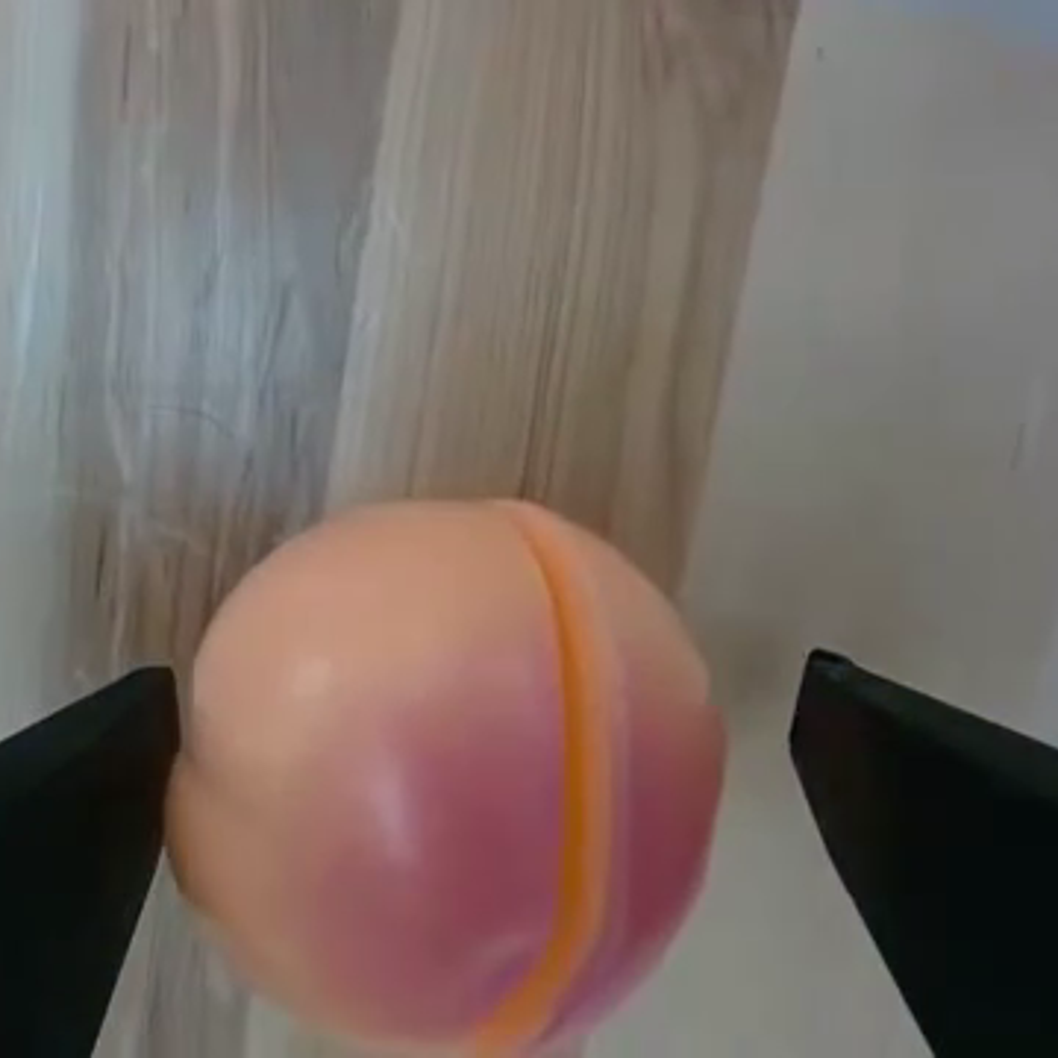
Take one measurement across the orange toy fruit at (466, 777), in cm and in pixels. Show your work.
Real size ≈ 5.0 cm
Endpoints: (188, 722), (712, 827)
Apparent size = √((712 - 188)² + (827 - 722)²) = 534 px
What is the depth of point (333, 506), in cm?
11.6
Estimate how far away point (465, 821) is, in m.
0.078
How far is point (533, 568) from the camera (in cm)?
8.7
